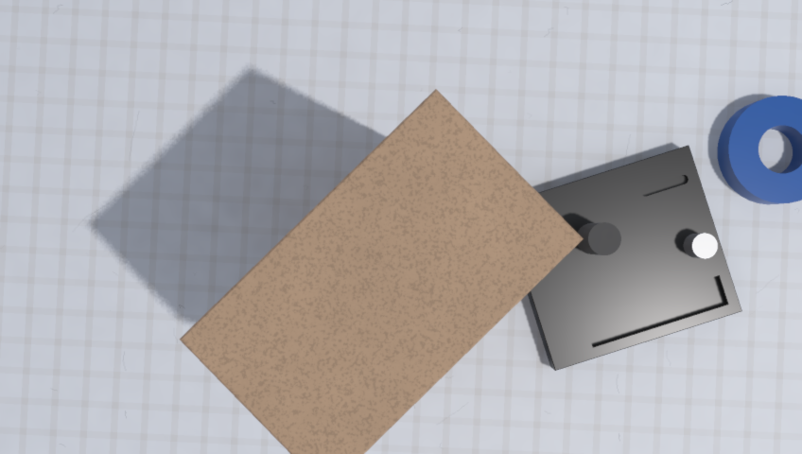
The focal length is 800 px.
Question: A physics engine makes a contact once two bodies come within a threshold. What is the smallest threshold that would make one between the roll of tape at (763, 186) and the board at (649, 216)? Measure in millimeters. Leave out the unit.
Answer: 21

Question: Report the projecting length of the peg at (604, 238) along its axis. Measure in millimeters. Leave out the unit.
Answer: 34

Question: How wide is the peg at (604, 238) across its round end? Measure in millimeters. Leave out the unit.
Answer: 21

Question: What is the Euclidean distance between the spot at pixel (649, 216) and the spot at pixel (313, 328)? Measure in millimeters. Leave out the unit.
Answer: 303

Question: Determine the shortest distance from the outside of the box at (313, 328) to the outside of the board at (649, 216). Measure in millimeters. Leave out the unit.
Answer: 5

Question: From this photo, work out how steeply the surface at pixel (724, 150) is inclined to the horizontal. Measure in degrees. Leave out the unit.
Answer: 88

